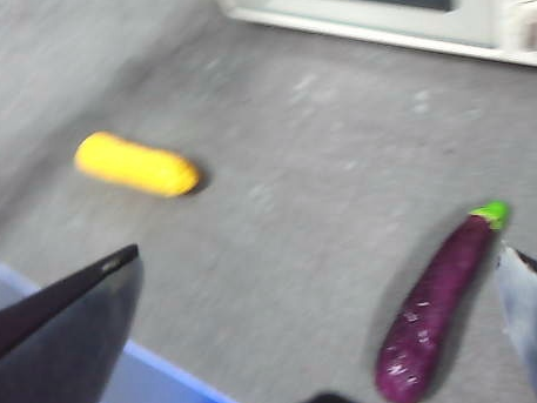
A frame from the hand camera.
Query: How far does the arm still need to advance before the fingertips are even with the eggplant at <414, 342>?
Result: Roughly 0.158m.
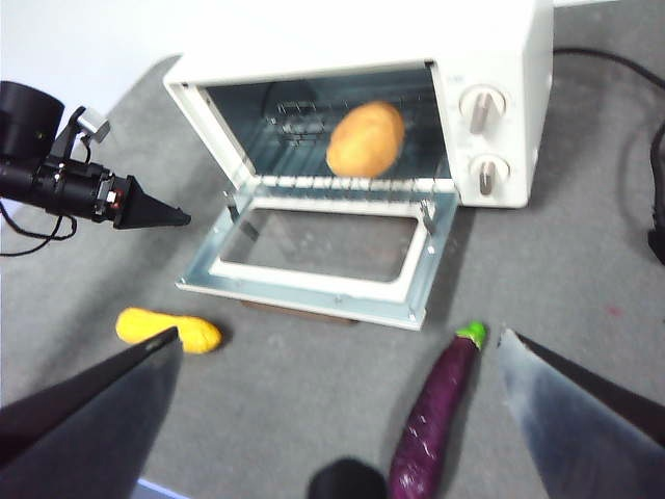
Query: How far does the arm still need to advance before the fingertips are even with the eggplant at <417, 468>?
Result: Roughly 0.145m.
